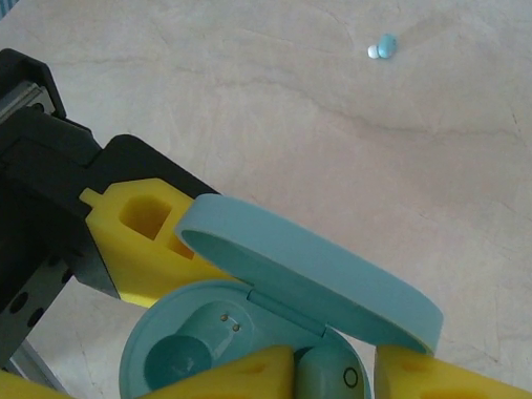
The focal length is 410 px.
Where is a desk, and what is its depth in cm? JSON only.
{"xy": [498, 167], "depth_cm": 34.7}
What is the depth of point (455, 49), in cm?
37.3
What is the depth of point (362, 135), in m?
0.373
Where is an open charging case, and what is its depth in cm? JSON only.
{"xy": [133, 359], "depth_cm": 9.0}
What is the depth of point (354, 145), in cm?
37.3
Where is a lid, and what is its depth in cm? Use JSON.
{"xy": [309, 273], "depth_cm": 7.1}
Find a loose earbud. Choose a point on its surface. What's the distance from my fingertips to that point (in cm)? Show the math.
Where the fingertips would meet: at (332, 367), depth: about 9.3 cm
Loose earbud: at (383, 46), depth: about 37.2 cm
Ahead = object depth - fingertip depth = 37.2 - 9.3 = 27.9 cm
Right of the fingertips: about 5.1 cm
Down from the fingertips: about -18.4 cm
Total distance = sqrt(ahead^2 + right^2 + down^2) = sqrt(27.9^2 + 5.1^2 + (-18.4)^2) = 33.8 cm
